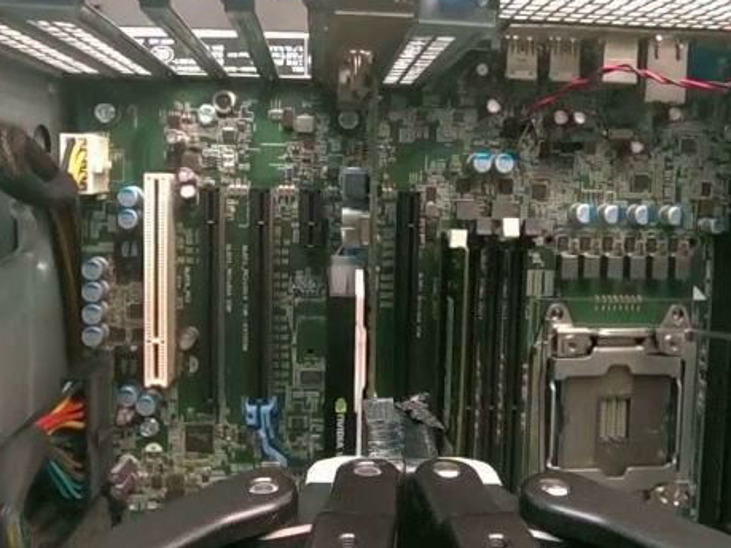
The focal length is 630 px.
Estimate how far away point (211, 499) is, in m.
0.096
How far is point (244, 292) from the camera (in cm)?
26.4
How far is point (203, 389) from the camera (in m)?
0.265
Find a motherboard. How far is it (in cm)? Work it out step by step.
Location: (457, 246)
Endpoints: (83, 287), (711, 287)
Apparent size = 711 - 83 = 628 px
True size: about 27.1 cm
Depth = focal length * true size / apparent size = 630 * 27.1 / 628 = 27.2 cm
